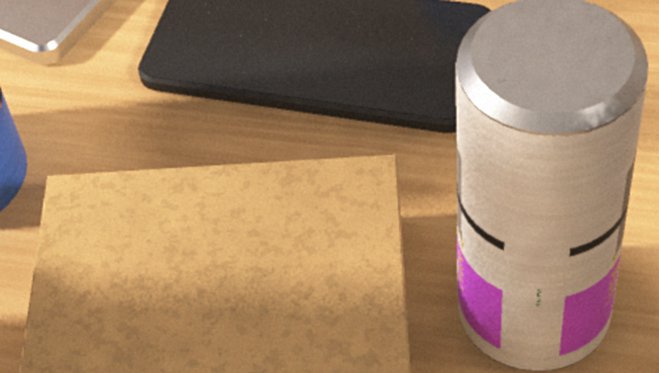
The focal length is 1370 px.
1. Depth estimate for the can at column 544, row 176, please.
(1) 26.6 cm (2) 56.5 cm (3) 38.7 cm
3
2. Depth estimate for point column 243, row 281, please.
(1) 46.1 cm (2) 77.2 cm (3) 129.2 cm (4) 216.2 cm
1
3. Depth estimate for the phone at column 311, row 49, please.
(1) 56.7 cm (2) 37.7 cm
1
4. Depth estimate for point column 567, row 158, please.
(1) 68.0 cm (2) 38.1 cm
2
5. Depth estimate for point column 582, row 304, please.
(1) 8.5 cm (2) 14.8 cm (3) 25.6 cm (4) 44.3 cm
4
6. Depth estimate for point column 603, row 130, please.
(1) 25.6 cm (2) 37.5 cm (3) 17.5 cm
2
